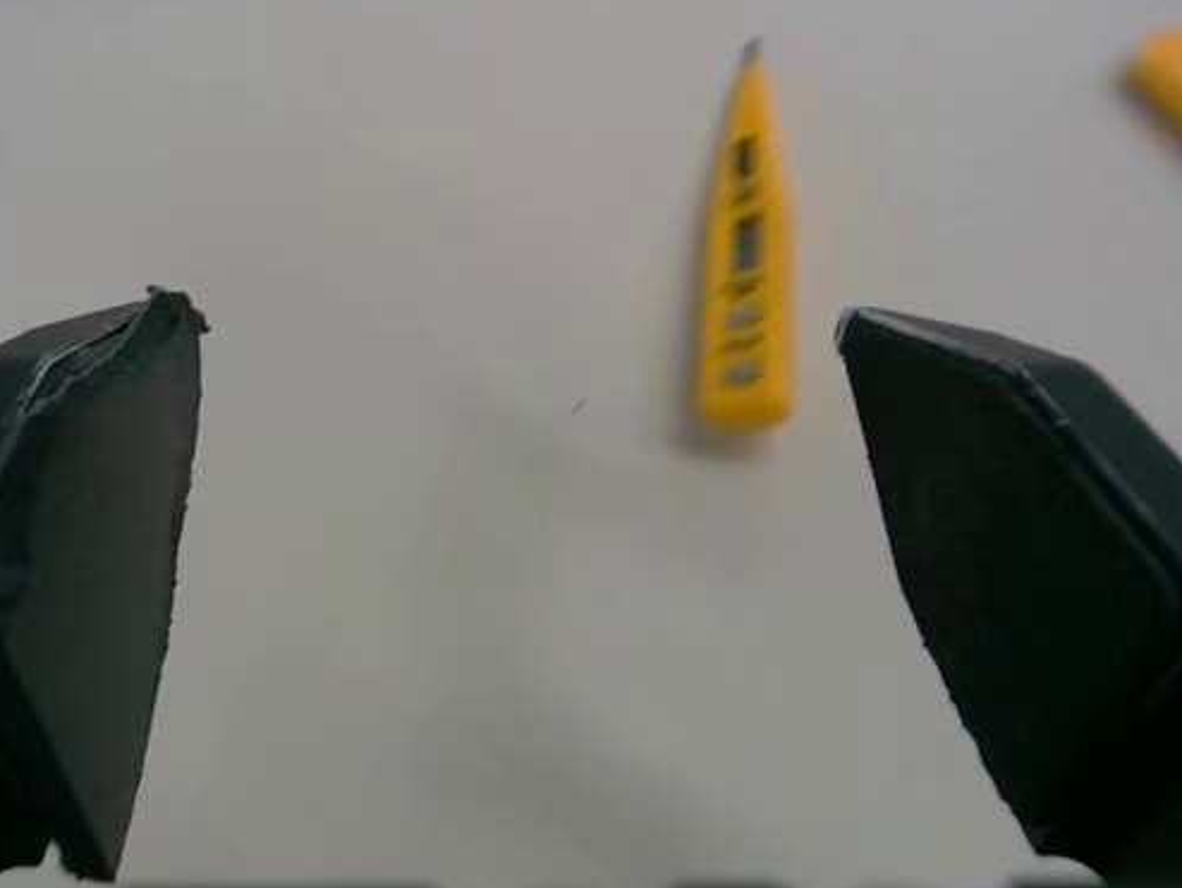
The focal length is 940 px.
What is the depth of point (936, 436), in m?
0.08
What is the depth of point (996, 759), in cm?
7.4
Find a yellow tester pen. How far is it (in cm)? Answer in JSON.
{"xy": [745, 384], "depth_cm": 19.3}
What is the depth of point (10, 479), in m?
0.06
